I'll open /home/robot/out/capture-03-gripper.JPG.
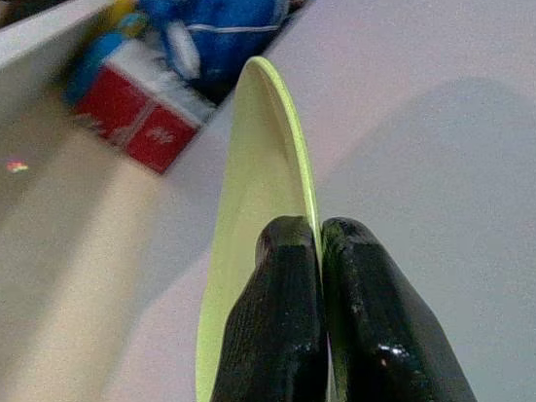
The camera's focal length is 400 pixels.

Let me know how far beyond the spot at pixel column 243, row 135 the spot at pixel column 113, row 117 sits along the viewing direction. 0.580 m
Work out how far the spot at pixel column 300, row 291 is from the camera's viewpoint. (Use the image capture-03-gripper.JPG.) 0.067 m
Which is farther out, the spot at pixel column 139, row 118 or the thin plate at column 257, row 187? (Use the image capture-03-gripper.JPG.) The spot at pixel column 139, row 118
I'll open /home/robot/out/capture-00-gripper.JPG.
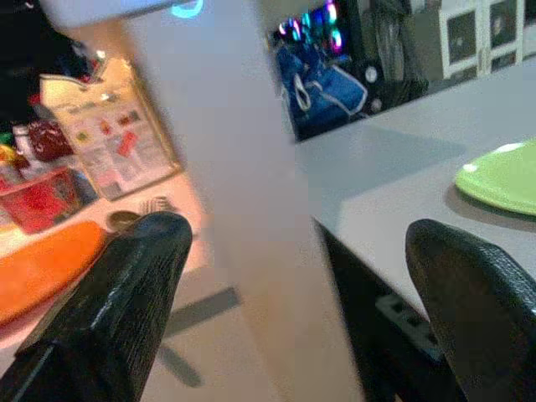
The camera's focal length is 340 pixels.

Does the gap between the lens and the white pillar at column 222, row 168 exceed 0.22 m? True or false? True
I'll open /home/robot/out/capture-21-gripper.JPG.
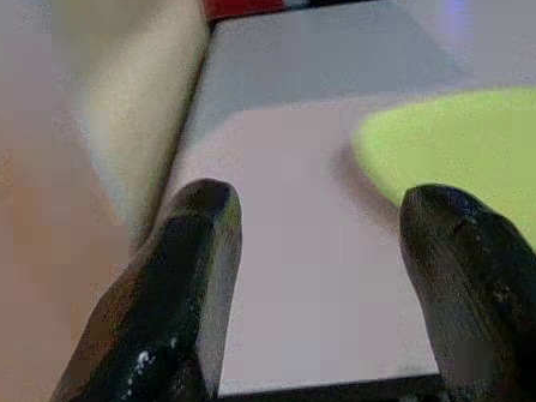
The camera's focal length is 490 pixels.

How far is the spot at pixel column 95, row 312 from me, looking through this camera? 0.066 m
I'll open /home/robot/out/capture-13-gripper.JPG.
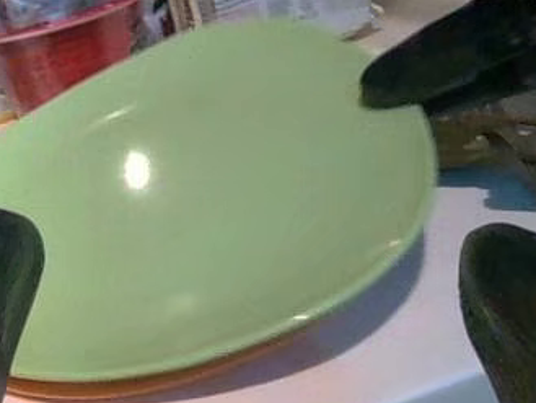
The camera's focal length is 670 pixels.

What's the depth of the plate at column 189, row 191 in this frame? 0.276 m
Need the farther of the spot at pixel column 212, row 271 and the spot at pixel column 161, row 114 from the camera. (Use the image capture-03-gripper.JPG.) The spot at pixel column 161, row 114
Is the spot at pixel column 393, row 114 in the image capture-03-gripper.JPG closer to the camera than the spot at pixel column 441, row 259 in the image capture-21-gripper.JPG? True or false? False
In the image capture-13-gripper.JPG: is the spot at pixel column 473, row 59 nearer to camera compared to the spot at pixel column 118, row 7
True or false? True
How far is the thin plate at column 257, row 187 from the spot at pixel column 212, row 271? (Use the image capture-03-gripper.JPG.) 0.069 m
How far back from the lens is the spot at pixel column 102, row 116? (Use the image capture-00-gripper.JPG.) 0.539 m
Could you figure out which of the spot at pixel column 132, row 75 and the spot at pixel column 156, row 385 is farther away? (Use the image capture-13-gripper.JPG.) The spot at pixel column 132, row 75
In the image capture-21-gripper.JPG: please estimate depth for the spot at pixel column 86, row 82 0.335 m
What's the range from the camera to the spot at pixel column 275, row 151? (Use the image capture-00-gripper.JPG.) 0.278 m
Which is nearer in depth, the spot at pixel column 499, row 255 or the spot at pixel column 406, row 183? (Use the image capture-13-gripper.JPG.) The spot at pixel column 499, row 255
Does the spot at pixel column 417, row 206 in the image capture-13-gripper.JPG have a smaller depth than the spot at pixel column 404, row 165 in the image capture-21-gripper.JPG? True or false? True
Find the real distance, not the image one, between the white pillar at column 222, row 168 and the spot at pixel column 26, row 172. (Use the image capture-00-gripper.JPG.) 0.540 m
